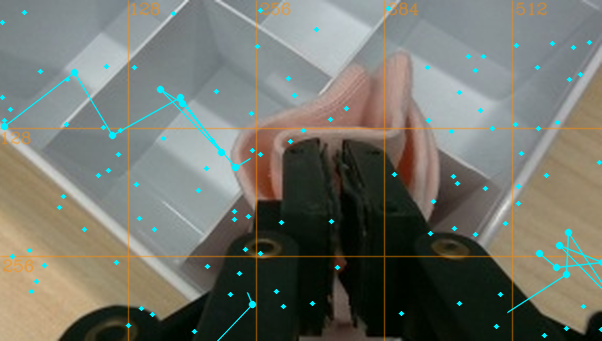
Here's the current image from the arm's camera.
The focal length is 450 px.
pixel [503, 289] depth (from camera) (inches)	2.4
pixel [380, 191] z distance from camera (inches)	3.1
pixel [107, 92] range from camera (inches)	6.1
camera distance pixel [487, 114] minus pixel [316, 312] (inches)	5.1
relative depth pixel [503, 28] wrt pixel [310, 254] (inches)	4.6
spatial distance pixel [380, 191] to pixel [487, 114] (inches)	5.9
